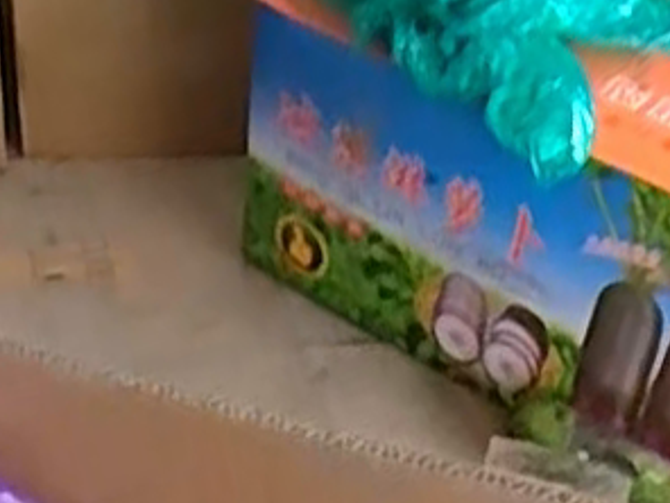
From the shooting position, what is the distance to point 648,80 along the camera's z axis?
35.58 inches

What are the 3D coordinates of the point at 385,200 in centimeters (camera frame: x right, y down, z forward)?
(3.5, -3.5, 97.5)

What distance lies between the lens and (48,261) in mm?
1180

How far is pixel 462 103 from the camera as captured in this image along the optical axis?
891 millimetres

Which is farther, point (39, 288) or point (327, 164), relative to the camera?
point (39, 288)

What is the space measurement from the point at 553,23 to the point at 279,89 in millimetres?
238

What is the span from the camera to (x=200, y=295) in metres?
1.105

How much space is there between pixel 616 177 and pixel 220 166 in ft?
1.934

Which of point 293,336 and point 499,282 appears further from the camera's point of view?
point 293,336

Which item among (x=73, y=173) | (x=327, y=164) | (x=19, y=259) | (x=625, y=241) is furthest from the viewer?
(x=73, y=173)

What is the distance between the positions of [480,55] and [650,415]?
0.258m

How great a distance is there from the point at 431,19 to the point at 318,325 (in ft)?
0.945

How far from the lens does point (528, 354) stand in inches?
38.02

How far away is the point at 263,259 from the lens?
1.150m

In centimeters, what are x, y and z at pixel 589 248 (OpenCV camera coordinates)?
(15.8, -0.2, 88.8)

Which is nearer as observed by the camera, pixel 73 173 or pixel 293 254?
pixel 293 254

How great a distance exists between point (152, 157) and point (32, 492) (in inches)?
34.77

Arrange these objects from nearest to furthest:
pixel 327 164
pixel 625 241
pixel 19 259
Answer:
1. pixel 625 241
2. pixel 327 164
3. pixel 19 259

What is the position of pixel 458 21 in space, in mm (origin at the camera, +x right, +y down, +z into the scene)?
(80, -149, 921)

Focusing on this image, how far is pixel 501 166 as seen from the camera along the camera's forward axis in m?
0.890

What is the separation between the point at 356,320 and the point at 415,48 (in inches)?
10.67

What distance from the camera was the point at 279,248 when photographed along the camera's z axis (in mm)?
1114

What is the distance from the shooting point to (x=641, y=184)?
843 mm
